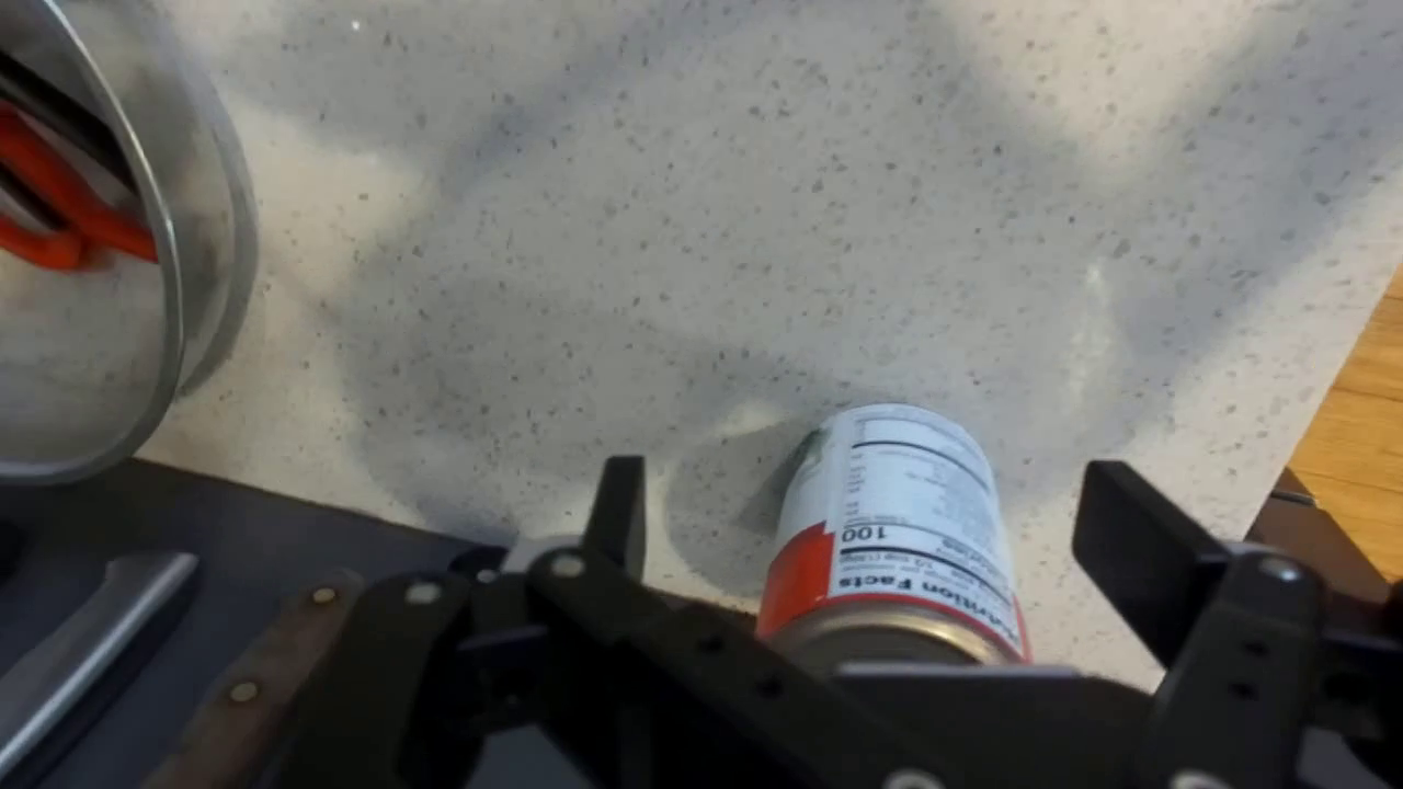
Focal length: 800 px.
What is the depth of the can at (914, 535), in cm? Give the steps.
Real size ≈ 6.6 cm
Opposite edges: (775, 540), (1004, 532)
Apparent size = √((1004 − 775)² + (540 − 532)²) = 229 px
Distance from the camera = focal length × real size / apparent size = 800 × 6.6 / 229 = 23.1 cm
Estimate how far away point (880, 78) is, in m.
0.239
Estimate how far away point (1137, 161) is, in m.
0.235
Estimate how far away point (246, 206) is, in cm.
29.8
